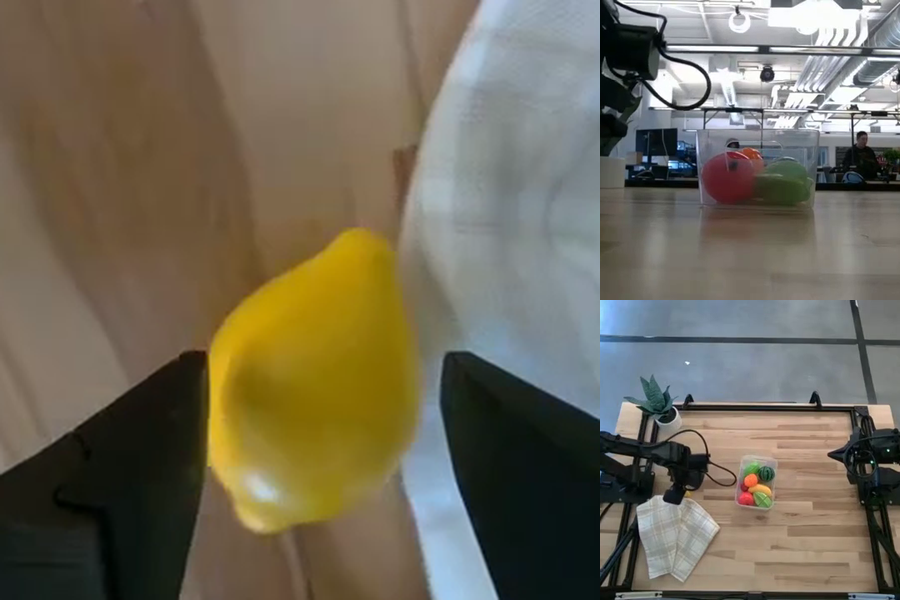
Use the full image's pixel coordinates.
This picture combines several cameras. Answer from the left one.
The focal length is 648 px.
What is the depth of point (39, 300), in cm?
14.1
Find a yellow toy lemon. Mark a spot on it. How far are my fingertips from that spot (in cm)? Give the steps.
Where the fingertips would meet: pixel (339, 384), depth ≈ 11.0 cm
Yellow toy lemon: pixel (315, 387), depth ≈ 11.8 cm
Forward = object depth - fingertip depth = 11.8 - 11.0 = 0.8 cm
Right of the fingertips ≈ -0.3 cm
Down from the fingertips ≈ 0.2 cm
Total distance = √(forward² + right² + down²) = √(0.8² + (-0.3)² + 0.2²) = 0.9 cm
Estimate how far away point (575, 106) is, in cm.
12.6
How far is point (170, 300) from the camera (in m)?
0.15
